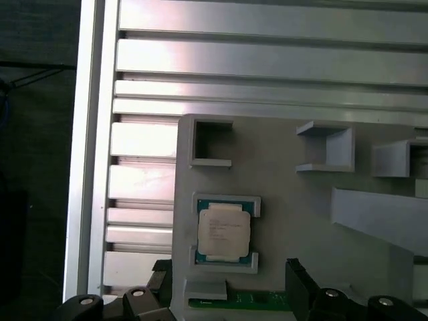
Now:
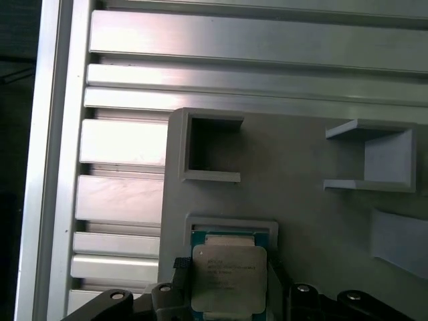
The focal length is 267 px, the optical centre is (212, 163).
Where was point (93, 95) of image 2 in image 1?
[120, 104]
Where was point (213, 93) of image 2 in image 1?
[211, 101]
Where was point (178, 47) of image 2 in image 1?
[183, 66]
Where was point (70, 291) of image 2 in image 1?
[105, 252]
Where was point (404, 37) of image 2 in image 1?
[356, 56]
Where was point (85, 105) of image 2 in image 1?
[113, 112]
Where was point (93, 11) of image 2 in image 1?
[119, 40]
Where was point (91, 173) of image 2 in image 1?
[119, 164]
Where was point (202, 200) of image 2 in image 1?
[204, 182]
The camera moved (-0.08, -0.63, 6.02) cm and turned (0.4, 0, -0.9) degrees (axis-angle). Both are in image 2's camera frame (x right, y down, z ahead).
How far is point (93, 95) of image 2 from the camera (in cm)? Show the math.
Same point in image 1: (120, 104)
Lens distortion: small
Without the rotation = (120, 104) rotated by (-0.4, 0, 0.9) degrees = (121, 105)
Parallax in x = 121 - 93 = 28 px
Pixels from centre = 121 - 212 = -91 px
Depth = (focal length * move right - pixels from centre * move ahead) / parallax = (267 * (-0.08) - (-91) * 6.02) / 28 = (-21.36 - (-547.82)) / 28 = 526.46 / 28 = 18.8 cm
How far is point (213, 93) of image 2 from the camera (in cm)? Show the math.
Same point in image 1: (211, 101)
Lens distortion: small
Without the rotation = (211, 101) rotated by (-0.4, 0, 0.9) degrees = (212, 103)
Parallax in y = 103 - 93 = 10 px
Pixels from centre = 103 - 163 = -60 px
Depth = (focal length * move down - pixels from centre * move ahead) / parallax = (267 * (-0.63) - (-60) * 6.02) / 10 = (-168.21 - (-361.2)) / 10 = 192.99 / 10 = 19.3 cm
